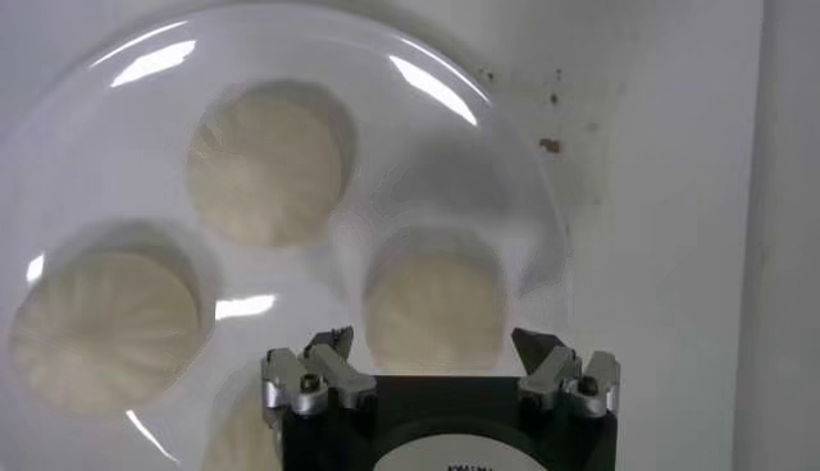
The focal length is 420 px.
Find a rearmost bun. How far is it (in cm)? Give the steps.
Position in the image: (433, 303)
Edges: (365, 314), (504, 314)
Span in the image = 504 - 365 = 139 px
Actual span: about 8.7 cm
Distance = focal length * actual span / span in the image = 420 * 8.7 / 139 = 26.3 cm
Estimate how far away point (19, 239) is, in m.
0.213
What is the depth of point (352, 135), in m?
0.245
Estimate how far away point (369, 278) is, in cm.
25.3
